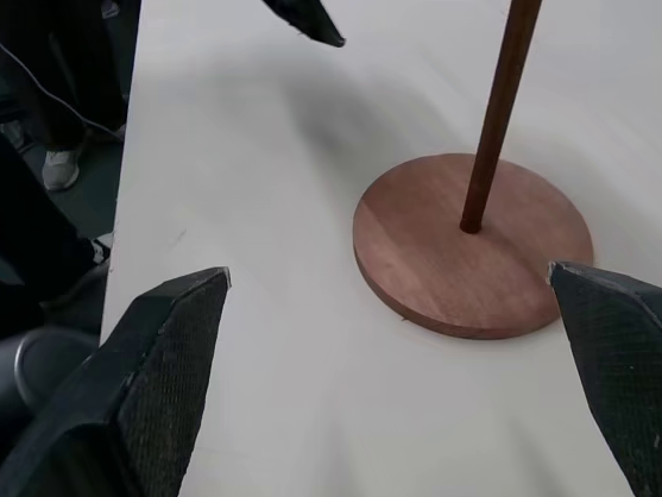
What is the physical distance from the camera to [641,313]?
2.82 inches

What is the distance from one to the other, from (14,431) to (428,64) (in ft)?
1.43

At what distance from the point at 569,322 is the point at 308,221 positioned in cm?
21.0

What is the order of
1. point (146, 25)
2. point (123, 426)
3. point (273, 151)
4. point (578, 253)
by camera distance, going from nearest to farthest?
1. point (123, 426)
2. point (578, 253)
3. point (273, 151)
4. point (146, 25)

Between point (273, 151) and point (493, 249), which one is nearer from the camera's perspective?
point (493, 249)

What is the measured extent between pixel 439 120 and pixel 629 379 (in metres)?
0.30

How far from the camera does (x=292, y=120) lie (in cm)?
36.1

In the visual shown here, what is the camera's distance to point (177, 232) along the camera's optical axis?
293 mm

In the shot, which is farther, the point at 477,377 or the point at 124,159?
the point at 124,159

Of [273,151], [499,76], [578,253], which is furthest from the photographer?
[273,151]

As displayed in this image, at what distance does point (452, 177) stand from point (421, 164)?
0.076 ft

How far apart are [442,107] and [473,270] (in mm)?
168

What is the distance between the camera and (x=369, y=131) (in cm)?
34.8

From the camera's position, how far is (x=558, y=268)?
100 mm

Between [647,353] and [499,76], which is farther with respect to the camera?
[499,76]

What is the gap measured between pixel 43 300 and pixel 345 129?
3.247 feet

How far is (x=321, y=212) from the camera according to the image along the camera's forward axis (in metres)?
0.30

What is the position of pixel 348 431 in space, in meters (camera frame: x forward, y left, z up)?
(0.208, -0.008, -0.080)

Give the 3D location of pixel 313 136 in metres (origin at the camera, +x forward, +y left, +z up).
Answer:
(0.347, 0.013, 0.084)

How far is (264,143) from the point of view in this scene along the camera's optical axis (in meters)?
0.34

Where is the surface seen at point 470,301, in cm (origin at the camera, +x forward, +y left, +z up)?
(23.6, -7.0, -2.7)

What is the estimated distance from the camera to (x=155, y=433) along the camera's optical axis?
0.07 meters

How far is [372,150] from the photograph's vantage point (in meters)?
0.33
